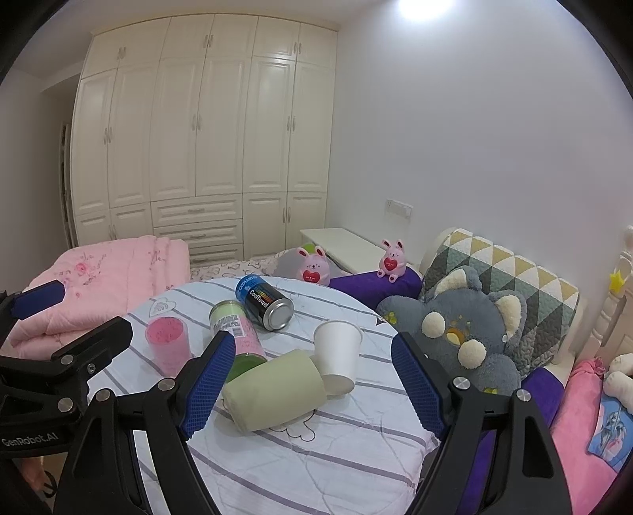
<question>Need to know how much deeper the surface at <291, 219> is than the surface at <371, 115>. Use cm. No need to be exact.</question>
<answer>Something like 71 centimeters.</answer>
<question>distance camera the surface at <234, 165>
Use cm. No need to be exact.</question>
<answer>Depth: 177 centimeters.</answer>
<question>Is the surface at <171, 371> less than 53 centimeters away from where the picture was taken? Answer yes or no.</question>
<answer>yes</answer>
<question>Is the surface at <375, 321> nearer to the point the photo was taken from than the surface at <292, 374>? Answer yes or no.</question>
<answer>no</answer>
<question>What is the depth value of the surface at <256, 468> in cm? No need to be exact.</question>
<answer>19 centimeters or so.</answer>
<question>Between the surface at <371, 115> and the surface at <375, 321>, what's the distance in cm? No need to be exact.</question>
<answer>My estimate is 160 centimeters.</answer>
